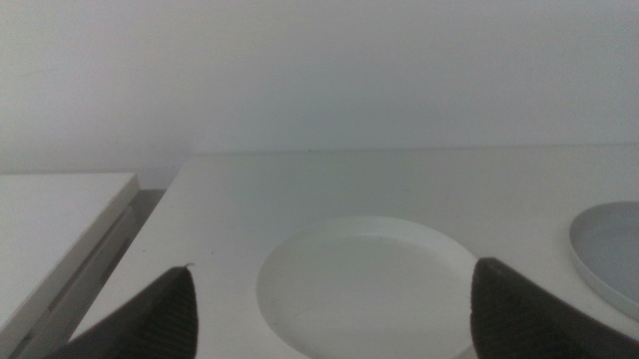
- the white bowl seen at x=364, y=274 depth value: 39.0 cm
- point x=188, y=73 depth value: 59.3 cm
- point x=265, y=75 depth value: 59.3 cm
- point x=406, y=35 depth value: 56.8 cm
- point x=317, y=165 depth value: 60.0 cm
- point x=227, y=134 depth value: 63.4 cm
